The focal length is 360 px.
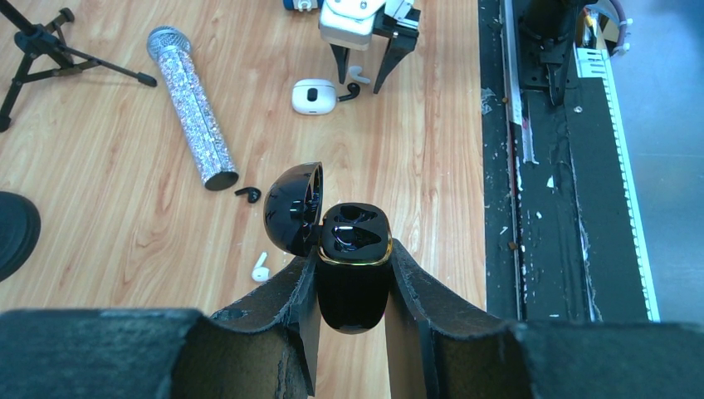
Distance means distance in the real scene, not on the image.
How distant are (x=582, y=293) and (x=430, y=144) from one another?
0.735ft

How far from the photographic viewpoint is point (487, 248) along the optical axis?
396 mm

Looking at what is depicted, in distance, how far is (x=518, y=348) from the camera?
38mm

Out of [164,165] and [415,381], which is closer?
[415,381]

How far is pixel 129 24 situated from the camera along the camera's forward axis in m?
0.508

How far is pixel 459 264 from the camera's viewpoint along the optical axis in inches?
14.72

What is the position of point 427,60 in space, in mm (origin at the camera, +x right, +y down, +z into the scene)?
(91, -187, 470)

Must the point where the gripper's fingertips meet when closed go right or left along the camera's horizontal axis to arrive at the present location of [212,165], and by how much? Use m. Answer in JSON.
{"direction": "left", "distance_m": 0.153}

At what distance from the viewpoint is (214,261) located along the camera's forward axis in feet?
1.251

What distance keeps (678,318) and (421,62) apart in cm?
39.5

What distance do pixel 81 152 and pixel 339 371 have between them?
40.1 centimetres

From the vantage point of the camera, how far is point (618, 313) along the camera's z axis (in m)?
0.349

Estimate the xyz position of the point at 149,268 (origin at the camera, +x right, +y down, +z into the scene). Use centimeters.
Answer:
(-22.3, 7.0, 38.0)

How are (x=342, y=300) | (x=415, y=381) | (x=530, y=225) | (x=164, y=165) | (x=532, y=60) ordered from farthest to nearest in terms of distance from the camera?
1. (x=532, y=60)
2. (x=164, y=165)
3. (x=530, y=225)
4. (x=342, y=300)
5. (x=415, y=381)

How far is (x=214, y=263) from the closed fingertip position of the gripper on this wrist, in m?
0.280

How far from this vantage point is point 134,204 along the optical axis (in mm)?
408

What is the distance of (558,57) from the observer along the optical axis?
448 millimetres

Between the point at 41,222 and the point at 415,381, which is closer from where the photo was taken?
the point at 415,381

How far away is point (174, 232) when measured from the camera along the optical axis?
1.294 ft

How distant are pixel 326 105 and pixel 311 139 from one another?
4.4 cm

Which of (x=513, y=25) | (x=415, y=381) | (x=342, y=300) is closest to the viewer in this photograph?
(x=415, y=381)

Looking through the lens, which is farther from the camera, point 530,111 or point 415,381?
point 530,111

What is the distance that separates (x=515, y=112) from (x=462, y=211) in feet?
0.495

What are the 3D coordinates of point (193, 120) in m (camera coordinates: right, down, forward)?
(-0.184, -0.091, 0.399)

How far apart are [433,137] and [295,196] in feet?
1.136

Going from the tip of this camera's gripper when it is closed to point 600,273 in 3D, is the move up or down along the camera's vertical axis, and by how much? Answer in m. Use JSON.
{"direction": "down", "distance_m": 0.054}

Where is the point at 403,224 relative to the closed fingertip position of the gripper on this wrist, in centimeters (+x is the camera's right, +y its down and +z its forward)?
(5.1, 0.5, 24.1)
